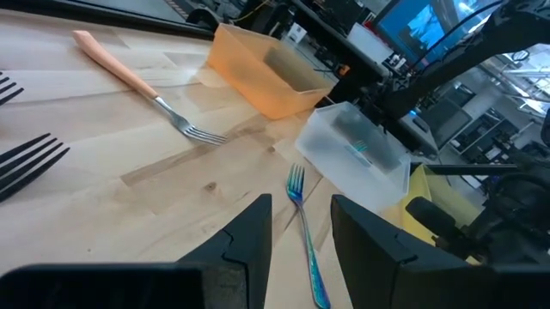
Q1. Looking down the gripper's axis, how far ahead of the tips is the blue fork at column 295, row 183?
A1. About 23.8 cm.

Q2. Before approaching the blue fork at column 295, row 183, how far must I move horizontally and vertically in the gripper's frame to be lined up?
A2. Move 1.2 cm to the right and 10.3 cm down.

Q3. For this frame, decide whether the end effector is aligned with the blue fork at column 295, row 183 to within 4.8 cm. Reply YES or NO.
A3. NO

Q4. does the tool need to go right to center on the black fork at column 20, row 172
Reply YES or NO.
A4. NO

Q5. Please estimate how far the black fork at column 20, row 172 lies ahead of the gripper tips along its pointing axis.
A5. About 6.2 cm, forward only.

